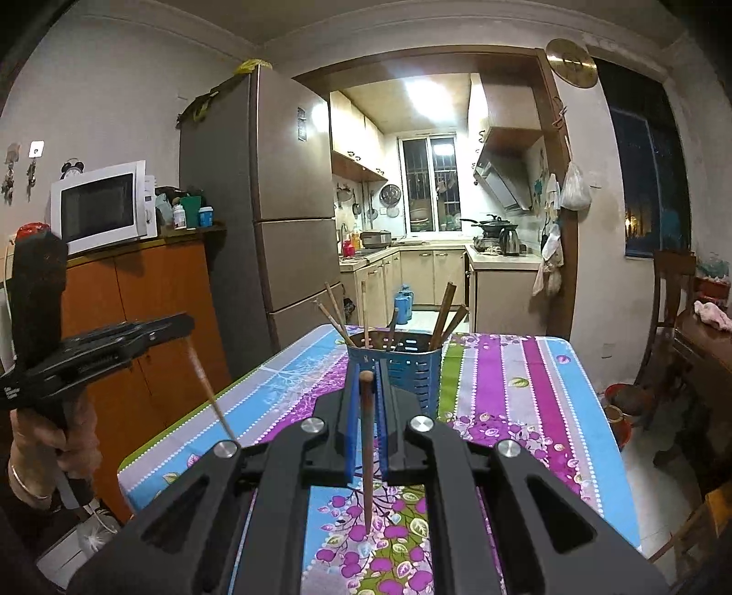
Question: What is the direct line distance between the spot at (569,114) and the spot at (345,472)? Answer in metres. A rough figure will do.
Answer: 1.8 m

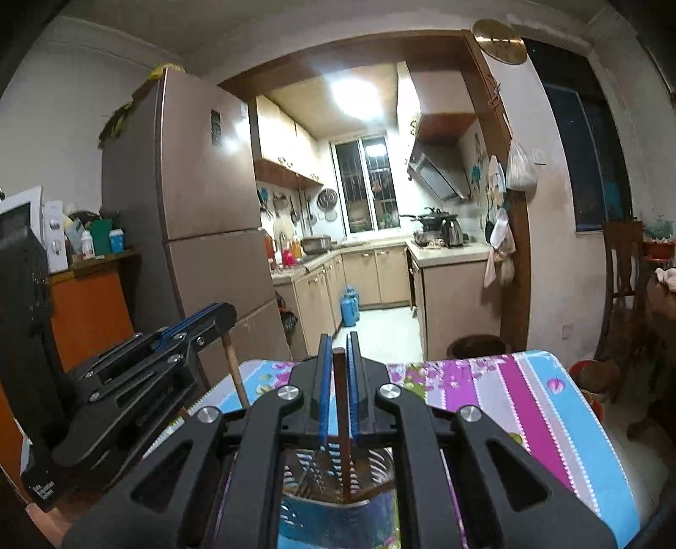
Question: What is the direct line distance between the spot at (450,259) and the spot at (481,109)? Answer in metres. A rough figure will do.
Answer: 0.9 m

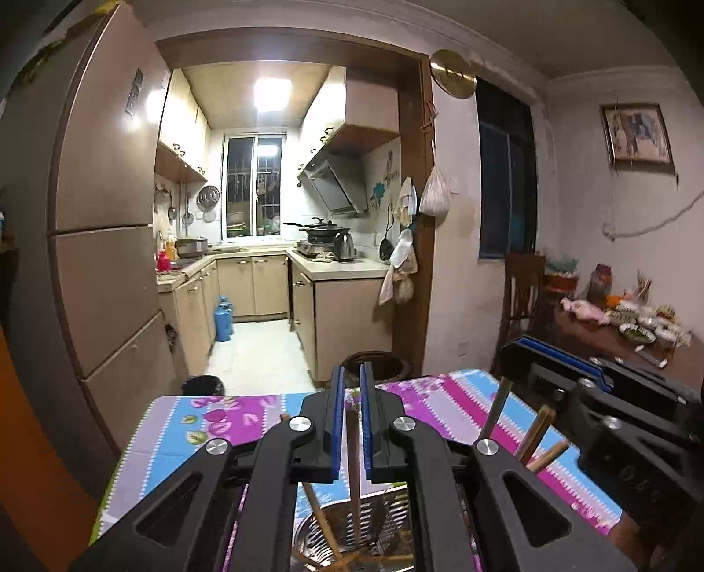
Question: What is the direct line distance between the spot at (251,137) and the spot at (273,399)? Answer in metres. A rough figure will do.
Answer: 3.4 m

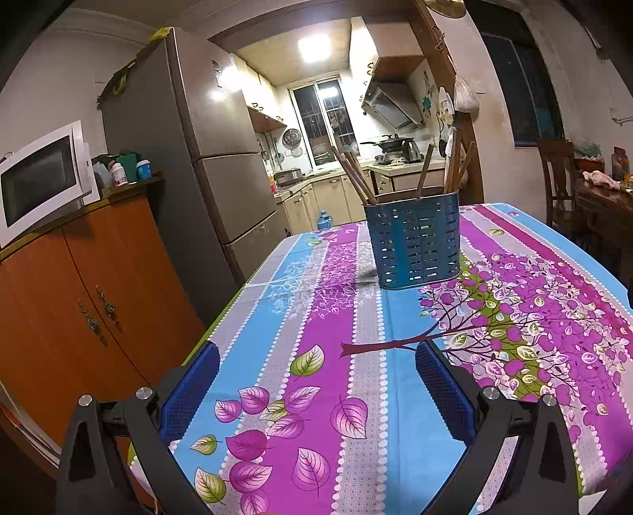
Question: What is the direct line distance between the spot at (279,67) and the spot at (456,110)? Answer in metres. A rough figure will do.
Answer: 2.3 m

